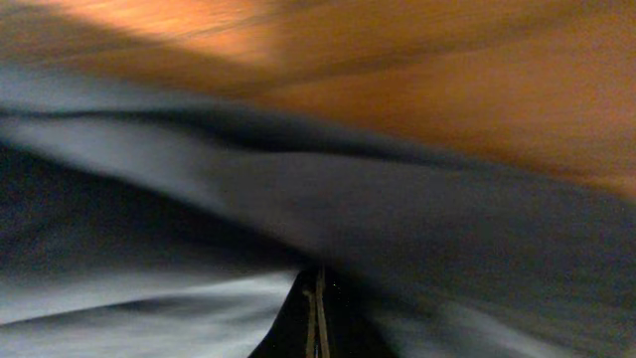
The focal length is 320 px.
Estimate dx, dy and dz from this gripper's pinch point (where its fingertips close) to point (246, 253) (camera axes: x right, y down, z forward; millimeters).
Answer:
(-23, -9, 15)

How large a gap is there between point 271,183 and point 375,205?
33mm

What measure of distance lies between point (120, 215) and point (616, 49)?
0.494 feet

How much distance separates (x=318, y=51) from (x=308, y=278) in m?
0.06

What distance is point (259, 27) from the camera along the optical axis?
0.280 ft

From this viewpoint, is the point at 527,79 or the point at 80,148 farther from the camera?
the point at 80,148

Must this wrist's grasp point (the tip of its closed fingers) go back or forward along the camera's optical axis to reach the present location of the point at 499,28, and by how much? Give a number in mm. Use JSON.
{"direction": "back", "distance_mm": 18}

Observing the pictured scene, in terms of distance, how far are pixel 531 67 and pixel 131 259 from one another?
140 mm

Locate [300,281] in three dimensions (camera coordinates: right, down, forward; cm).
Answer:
(-0.4, 2.8, 8.6)

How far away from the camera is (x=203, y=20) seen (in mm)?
87

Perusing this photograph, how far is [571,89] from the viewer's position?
7.9cm

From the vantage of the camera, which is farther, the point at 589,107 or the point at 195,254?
the point at 195,254

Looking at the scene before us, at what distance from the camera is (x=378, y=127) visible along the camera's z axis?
0.09 metres

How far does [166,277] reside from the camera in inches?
4.67

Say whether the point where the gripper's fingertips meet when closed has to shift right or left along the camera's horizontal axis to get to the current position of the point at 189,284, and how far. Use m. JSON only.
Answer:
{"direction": "left", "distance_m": 0.046}

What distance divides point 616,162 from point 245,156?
4.03 inches

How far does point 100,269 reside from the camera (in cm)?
12.2

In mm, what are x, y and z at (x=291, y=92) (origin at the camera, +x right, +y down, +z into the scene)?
(-7, -24, 90)

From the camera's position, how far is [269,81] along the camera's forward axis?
90mm

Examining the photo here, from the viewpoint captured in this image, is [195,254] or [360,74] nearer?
[360,74]

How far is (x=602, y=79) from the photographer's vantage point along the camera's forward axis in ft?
0.25

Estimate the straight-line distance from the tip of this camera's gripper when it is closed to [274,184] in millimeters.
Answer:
36

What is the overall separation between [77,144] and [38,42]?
0.03 m

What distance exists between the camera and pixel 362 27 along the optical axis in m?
0.08

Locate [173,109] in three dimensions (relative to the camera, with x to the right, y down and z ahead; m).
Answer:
(-0.043, -0.021, 0.098)
